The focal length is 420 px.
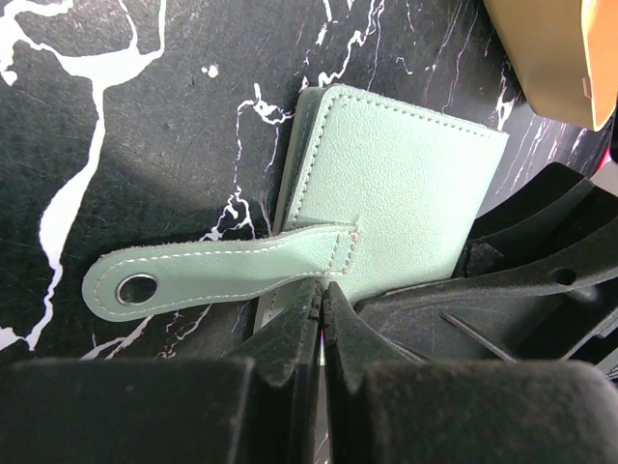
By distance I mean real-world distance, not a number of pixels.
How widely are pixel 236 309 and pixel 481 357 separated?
9.7 centimetres

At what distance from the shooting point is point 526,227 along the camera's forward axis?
6.88 inches

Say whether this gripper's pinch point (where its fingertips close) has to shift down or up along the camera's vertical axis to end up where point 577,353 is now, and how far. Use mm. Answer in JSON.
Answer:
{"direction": "down", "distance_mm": 26}

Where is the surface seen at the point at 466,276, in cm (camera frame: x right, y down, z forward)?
(6.6, 1.9, 17.1)

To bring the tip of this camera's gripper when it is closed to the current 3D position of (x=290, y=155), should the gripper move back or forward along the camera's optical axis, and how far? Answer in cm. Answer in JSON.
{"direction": "back", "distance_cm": 2.1}

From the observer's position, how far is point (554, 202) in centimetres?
17.4

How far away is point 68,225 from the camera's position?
92 mm

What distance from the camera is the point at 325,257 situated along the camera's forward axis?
0.14 meters

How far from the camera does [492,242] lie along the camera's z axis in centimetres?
17.4

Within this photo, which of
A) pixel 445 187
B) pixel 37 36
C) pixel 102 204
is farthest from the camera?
pixel 445 187

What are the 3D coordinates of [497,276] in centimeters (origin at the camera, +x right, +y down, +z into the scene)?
(7.2, 1.7, 15.6)

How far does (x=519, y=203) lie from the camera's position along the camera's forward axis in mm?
183

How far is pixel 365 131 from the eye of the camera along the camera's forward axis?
12.6 cm

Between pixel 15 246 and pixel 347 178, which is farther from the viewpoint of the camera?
pixel 347 178

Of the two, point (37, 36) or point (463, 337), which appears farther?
point (463, 337)

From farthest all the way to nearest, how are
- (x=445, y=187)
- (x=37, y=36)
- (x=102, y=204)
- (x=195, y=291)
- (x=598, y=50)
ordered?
(x=598, y=50) → (x=445, y=187) → (x=195, y=291) → (x=102, y=204) → (x=37, y=36)

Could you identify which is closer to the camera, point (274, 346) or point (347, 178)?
point (274, 346)

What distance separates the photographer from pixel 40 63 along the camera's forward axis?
0.253 feet

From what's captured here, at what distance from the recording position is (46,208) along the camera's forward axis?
0.09 metres

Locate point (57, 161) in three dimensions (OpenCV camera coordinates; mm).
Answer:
(-51, -14, 86)

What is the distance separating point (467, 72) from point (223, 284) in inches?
5.96

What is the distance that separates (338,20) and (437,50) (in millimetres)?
63

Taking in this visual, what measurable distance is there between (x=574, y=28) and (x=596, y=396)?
0.17 metres

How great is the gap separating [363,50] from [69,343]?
0.12 metres

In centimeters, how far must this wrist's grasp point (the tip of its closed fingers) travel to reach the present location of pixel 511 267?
8.8

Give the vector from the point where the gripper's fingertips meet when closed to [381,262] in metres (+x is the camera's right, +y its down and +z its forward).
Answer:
(0.023, -0.008, 0.004)

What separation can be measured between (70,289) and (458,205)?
12.6 cm
